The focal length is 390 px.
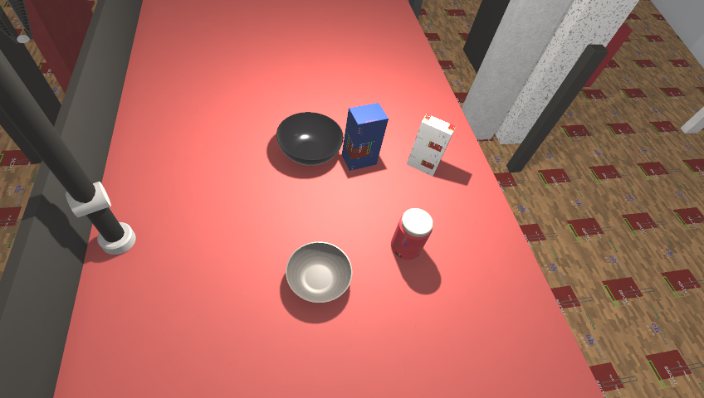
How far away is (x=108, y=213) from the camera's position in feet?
2.754

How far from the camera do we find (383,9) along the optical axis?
173.1 centimetres

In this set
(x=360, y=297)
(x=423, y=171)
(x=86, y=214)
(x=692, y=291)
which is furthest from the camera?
(x=692, y=291)

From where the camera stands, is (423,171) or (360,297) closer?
(360,297)

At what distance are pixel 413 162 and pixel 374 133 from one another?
0.607 feet

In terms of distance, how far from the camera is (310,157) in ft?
3.836

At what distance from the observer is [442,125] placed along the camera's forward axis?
1.063 m

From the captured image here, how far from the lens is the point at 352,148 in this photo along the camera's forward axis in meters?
1.092

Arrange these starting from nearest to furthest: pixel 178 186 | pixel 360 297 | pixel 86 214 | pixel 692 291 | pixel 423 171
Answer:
pixel 86 214 < pixel 360 297 < pixel 178 186 < pixel 423 171 < pixel 692 291

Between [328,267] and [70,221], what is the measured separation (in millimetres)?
581

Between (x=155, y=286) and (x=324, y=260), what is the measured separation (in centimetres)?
38.9

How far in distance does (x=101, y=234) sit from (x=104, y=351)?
250mm

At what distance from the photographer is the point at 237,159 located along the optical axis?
3.724ft

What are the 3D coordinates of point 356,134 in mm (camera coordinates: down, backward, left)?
(-171, -1041, -12)

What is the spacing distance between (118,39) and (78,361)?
3.180 ft

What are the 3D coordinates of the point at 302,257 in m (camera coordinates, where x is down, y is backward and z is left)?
(0.143, -0.959, 0.121)

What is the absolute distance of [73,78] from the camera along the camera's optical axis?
0.953 metres

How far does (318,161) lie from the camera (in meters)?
1.087

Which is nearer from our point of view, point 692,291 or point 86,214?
point 86,214

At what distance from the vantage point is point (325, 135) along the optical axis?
3.958 ft

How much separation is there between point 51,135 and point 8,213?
159.1 centimetres

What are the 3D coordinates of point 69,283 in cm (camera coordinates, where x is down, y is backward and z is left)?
(18.1, -83.2, 60.1)
